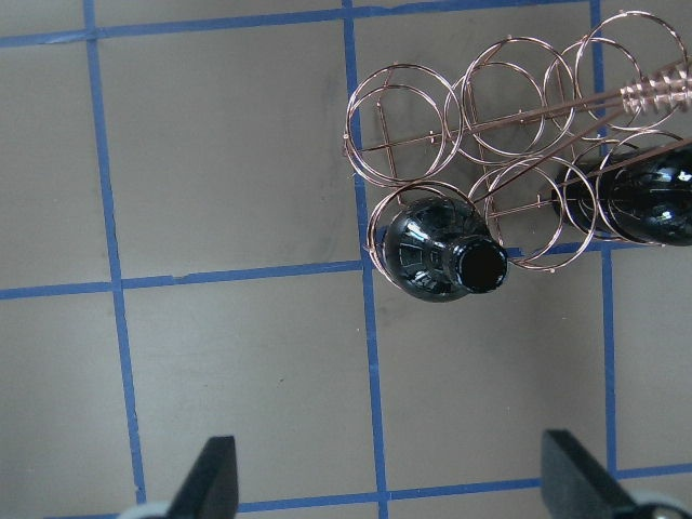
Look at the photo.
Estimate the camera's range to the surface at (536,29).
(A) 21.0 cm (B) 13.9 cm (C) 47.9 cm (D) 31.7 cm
(C)
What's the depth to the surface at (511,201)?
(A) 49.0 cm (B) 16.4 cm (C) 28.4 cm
(A)
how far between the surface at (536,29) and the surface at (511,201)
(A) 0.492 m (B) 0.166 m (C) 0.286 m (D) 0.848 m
(B)
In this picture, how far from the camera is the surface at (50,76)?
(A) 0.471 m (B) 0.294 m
(A)
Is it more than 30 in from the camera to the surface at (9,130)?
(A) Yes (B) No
(B)
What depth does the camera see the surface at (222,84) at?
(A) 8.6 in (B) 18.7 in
(B)
